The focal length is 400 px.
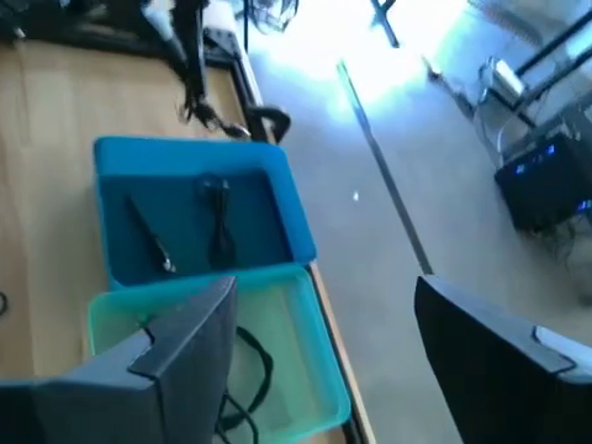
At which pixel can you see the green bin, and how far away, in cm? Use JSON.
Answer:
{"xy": [306, 371], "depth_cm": 51.3}

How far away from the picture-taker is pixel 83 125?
0.527m

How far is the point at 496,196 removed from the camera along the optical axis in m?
2.732

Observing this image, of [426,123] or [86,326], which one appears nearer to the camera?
[86,326]

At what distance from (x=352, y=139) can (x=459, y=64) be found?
186.3 centimetres

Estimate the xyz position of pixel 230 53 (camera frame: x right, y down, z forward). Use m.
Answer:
(-0.116, -0.296, 0.700)

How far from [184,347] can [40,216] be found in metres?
0.472

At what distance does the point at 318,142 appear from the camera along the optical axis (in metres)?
2.113

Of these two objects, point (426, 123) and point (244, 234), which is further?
point (426, 123)

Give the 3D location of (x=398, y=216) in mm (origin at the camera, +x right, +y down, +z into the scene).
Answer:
(552, -30, 2144)

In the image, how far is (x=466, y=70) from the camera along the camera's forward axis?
3.467m

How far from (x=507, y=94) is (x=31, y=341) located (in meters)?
3.798

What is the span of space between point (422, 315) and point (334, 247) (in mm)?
1735

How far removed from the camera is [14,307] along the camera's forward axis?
40.0cm

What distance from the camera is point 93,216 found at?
0.480 meters

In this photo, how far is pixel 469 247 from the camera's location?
2.321m

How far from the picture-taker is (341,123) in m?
2.282

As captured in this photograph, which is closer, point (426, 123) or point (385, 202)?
point (385, 202)
